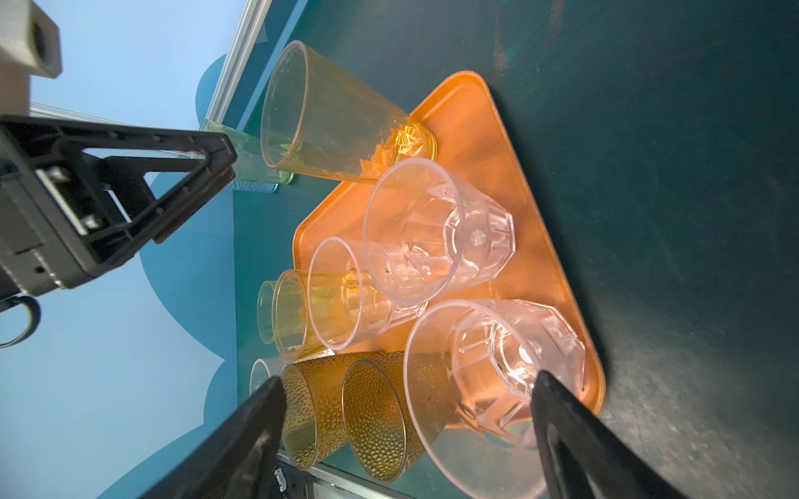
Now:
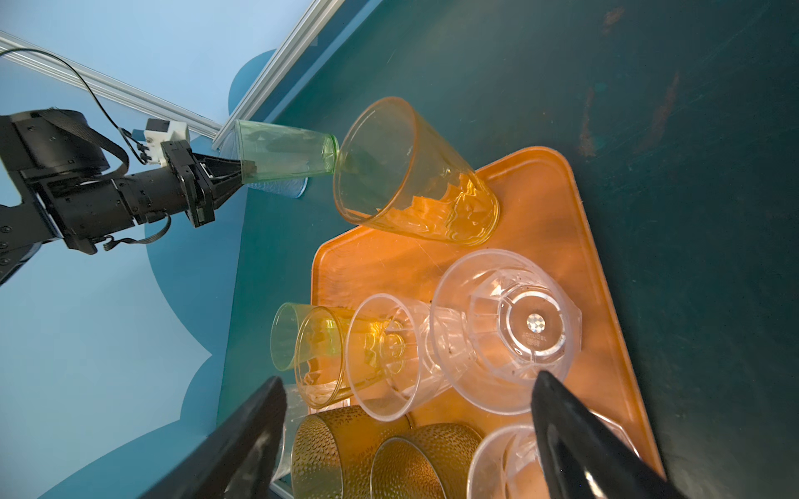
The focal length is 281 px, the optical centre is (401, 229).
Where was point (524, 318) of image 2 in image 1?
[467, 237]
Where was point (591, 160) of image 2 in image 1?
[506, 72]
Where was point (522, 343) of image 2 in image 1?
[468, 259]
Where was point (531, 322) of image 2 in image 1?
[473, 238]
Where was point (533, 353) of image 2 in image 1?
[478, 265]
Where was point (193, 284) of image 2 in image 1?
[195, 297]
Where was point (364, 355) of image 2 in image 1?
[328, 304]
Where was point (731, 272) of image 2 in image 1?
[628, 138]
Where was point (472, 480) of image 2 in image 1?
[407, 369]
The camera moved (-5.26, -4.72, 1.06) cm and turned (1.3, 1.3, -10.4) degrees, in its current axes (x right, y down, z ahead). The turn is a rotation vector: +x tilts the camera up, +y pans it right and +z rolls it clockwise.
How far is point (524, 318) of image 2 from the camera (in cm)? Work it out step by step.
In image 1: (467, 237)
Lens distortion: small
Without the rotation = (467, 237) rotated by (-1.3, -1.3, 10.4) degrees = (457, 254)
Shift in x = 457 - 524 = -67 px
Pixels from centre = 457 - 401 = 56 px
Depth = (focal length * move right - pixels from centre * move ahead) / shift = (281 * (-5.26) - 56 * 1.06) / (-67) = (-1478.06 - 59.36) / (-67) = -1537.42 / (-67) = 22.9 cm
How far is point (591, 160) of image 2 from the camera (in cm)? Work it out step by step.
In image 1: (506, 72)
Lens distortion: small, but non-square pixels can throw off triangulation
Depth: about 22.7 cm
